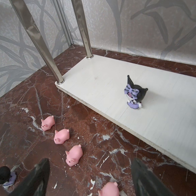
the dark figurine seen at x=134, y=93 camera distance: 22 cm
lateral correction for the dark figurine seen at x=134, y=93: 9 cm right
